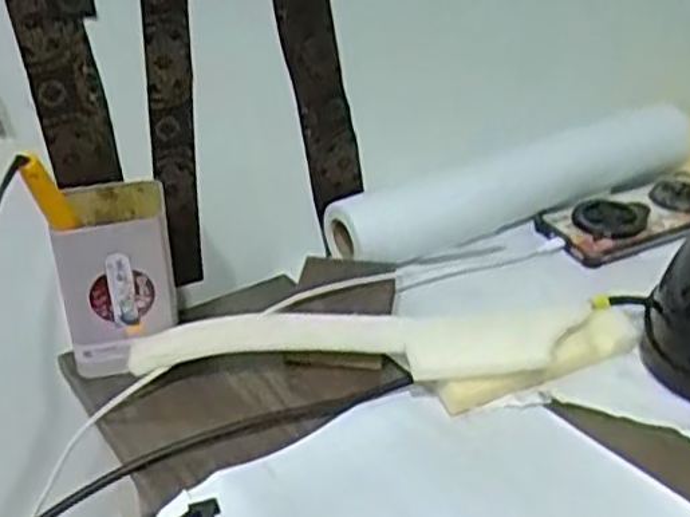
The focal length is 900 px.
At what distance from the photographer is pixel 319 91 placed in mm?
670

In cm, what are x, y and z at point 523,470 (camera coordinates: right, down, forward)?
(10.2, 12.1, 51.8)

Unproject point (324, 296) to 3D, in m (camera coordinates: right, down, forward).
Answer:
(-0.014, 0.027, 0.629)

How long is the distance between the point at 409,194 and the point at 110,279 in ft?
0.833

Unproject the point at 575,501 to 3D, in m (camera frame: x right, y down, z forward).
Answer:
(0.127, 0.135, 0.502)

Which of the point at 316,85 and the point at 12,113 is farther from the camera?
the point at 316,85

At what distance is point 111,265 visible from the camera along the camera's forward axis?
56.6 centimetres

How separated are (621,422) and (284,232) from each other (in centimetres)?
52.5

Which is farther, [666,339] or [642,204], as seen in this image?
[642,204]

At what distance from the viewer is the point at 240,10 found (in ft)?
2.016

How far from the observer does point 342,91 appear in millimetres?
684

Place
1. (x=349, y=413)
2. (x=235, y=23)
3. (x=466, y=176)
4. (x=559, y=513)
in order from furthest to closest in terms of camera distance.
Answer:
(x=466, y=176)
(x=235, y=23)
(x=349, y=413)
(x=559, y=513)

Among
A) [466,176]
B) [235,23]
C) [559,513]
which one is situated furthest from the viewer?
[466,176]

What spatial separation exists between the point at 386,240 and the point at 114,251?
0.761 feet

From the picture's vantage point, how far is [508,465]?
523 millimetres

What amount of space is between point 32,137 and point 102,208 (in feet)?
0.295

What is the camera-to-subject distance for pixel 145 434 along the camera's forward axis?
23.62 inches

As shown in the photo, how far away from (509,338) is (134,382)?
24.0 centimetres

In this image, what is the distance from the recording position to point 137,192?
0.592m

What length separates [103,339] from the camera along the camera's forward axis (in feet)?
1.941

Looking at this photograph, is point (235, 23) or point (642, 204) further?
point (642, 204)

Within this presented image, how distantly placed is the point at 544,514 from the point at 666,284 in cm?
19.8

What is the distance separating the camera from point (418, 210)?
0.719 m
